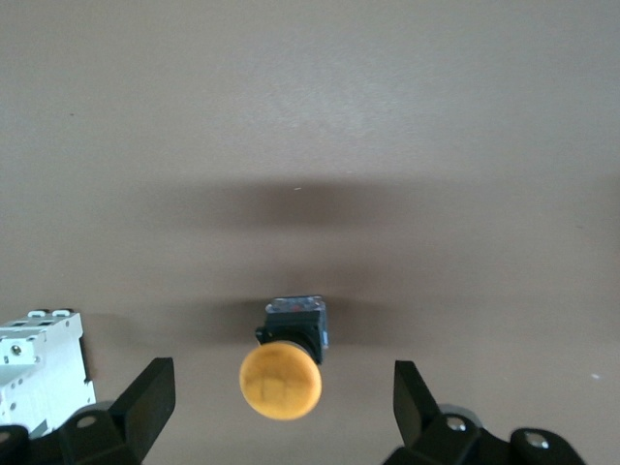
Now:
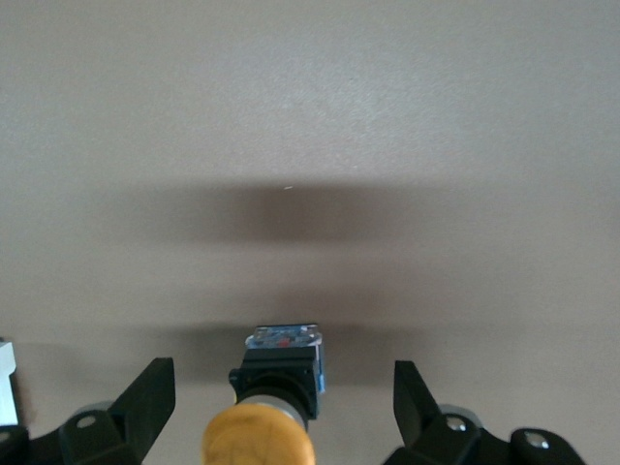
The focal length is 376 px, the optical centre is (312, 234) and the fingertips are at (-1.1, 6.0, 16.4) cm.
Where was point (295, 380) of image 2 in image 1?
[305, 333]
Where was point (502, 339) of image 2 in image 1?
[466, 306]
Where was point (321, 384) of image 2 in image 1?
[324, 339]
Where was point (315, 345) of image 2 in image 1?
[320, 310]
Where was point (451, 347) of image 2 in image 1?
[427, 313]
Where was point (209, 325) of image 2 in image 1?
[237, 297]
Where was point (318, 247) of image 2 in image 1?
[322, 234]
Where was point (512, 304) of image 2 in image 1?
[475, 279]
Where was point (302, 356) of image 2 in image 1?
[310, 318]
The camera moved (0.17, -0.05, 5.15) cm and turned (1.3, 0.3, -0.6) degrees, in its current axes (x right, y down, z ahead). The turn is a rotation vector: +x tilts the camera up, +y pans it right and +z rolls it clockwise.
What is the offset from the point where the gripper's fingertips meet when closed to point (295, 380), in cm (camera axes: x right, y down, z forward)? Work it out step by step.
In image 1: (305, 333)
Lens distortion: small
Without the rotation = (305, 333) rotated by (-1.3, -0.3, 0.6) degrees = (302, 342)
Disparity in y = 342 − 380 = -38 px
Pixels from centre = 342 − 234 = 108 px
Depth = (focal length × move down − pixels from centre × move ahead) ÷ disparity = (376 × (-0.05) − 108 × 5.15) ÷ (-38) = (-18.8 − 556.2) ÷ (-38) = -575 ÷ (-38) = 15.1 cm
Right of the camera = (x − centre x) × depth ÷ focal length = (295 − 312) × 15.1 ÷ 376 = -0.7 cm
Down from the camera = (y − centre y) × depth ÷ focal length = (380 − 234) × 15.1 ÷ 376 = 5.9 cm
From the fingertips = (right, down, depth) − fingertips = (-0.7, 5.9, 15.1) − (-1.1, 6.0, 16.4) = (0.4, -0.1, -1.3) cm
Would closing now pinch that exact spot? yes
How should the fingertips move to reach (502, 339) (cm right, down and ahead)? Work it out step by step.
In image 1: (466, 306)
Lens distortion: small
Without the rotation = (466, 306) rotated by (-1.3, -0.3, 0.6) degrees = (464, 316)
Disparity in x = 464 − 502 = -38 px
Pixels from centre = 464 − 312 = 152 px
Depth = (focal length × move right − pixels from centre × move ahead) ÷ disparity = (376 × 0.17 − 152 × 5.15) ÷ (-38) = (63.92 − 782.8) ÷ (-38) = -718.88 ÷ (-38) = 18.9 cm
Right of the camera = (x − centre x) × depth ÷ focal length = (502 − 312) × 18.9 ÷ 376 = 9.6 cm
Down from the camera = (y − centre y) × depth ÷ focal length = (339 − 234) × 18.9 ÷ 376 = 5.3 cm
From the fingertips = (right, down, depth) − fingertips = (9.6, 5.3, 18.9) − (-1.1, 6.0, 16.4) = (10.7, -0.7, 2.5) cm
Would closing now pinch that exact spot? no
